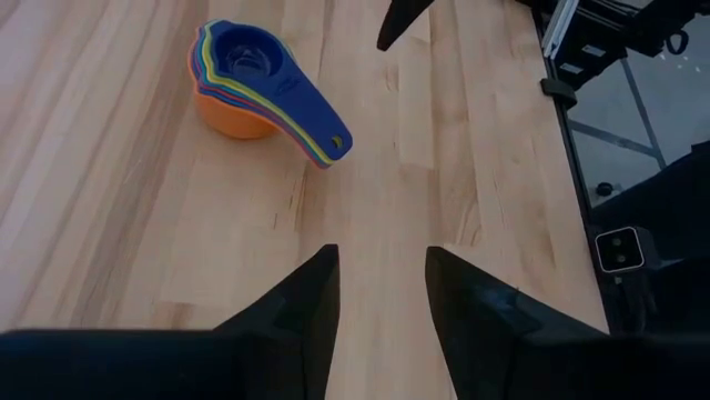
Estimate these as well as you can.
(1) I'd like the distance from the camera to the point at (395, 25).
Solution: 24.5 centimetres
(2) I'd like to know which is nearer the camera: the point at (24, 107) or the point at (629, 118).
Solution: The point at (24, 107)
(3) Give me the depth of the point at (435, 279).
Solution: 9.9 centimetres
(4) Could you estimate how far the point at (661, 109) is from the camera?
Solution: 240.3 centimetres
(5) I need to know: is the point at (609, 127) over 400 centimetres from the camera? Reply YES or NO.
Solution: NO
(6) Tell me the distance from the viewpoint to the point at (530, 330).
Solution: 6.1 centimetres
